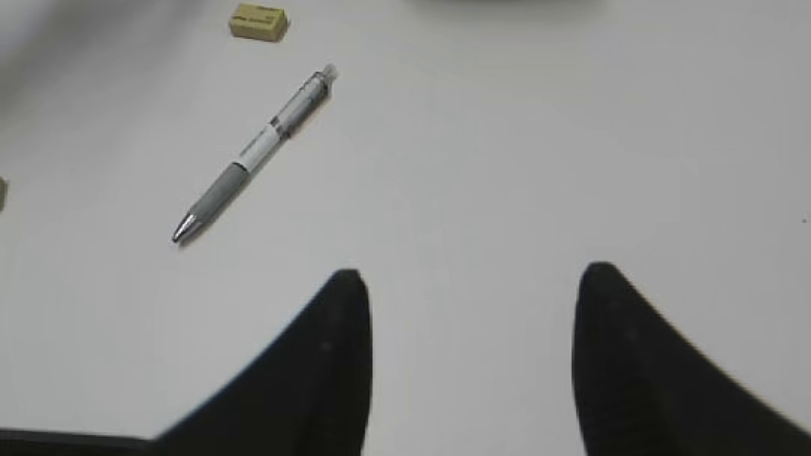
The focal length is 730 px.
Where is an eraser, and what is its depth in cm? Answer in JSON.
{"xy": [250, 23], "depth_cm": 48.9}
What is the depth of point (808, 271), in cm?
38.0
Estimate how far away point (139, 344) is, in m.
0.36
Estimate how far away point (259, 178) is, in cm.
42.2
